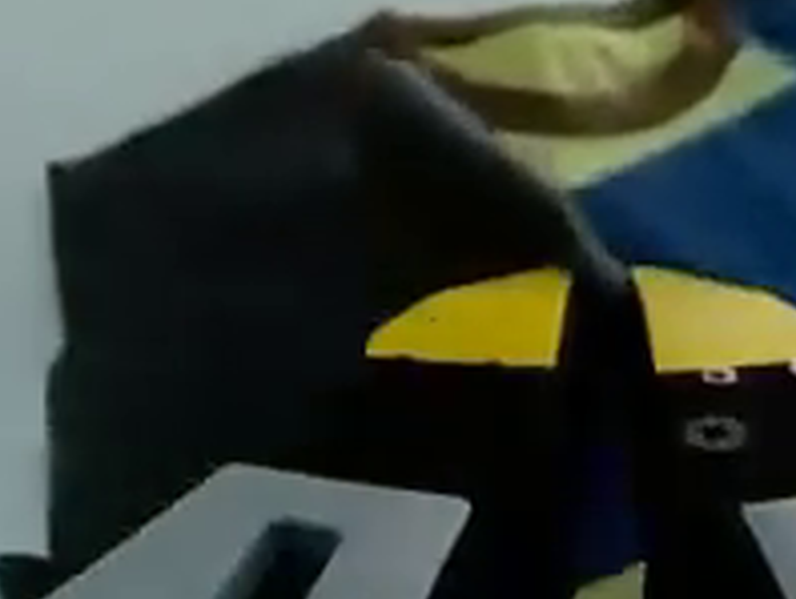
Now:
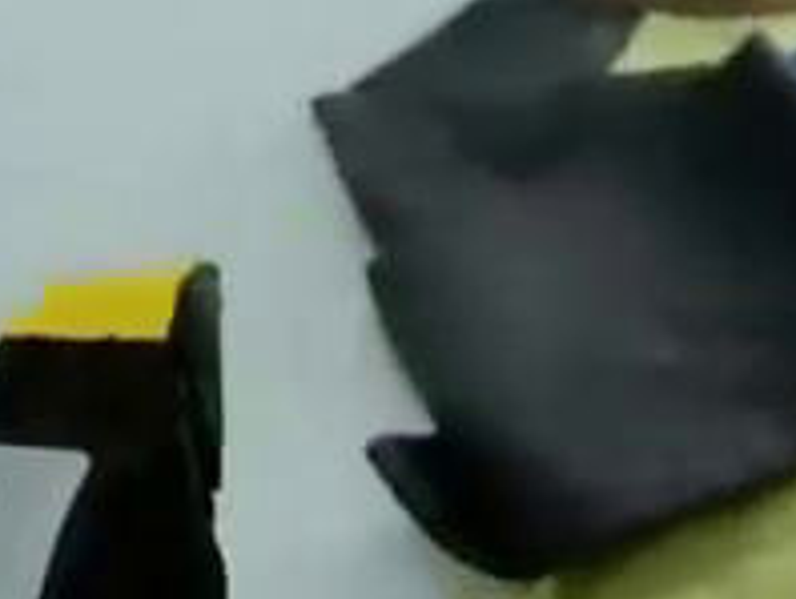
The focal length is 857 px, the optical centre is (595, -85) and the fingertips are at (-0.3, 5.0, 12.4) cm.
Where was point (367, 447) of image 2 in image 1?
out of view
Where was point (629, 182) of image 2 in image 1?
[350, 318]
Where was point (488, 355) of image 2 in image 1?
[133, 489]
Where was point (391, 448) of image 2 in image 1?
[13, 568]
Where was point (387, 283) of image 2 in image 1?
[66, 384]
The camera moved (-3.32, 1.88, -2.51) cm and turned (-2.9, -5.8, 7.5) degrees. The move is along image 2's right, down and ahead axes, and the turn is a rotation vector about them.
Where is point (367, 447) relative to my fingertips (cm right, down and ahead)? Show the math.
In image 1: out of view, so can't triangulate
Estimated depth ~ 14.4 cm
Right of the camera ~ -4.6 cm
Down from the camera ~ 10.7 cm
Offset = (right, down, depth) - fingertips = (-4.6, 10.7, 14.4) - (-0.3, 5.0, 12.4) = (-4.3, 5.7, 2.0) cm
Would closing now pinch that exact spot? no
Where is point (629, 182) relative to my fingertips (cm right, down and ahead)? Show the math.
In image 1: (350, 318)
Lens distortion: too large to triangulate
Estimated depth ~ 21.9 cm
Right of the camera ~ 0.9 cm
Down from the camera ~ 7.1 cm
Offset = (right, down, depth) - fingertips = (0.9, 7.1, 21.9) - (-0.3, 5.0, 12.4) = (1.2, 2.1, 9.5) cm
Would closing now pinch that exact spot? no
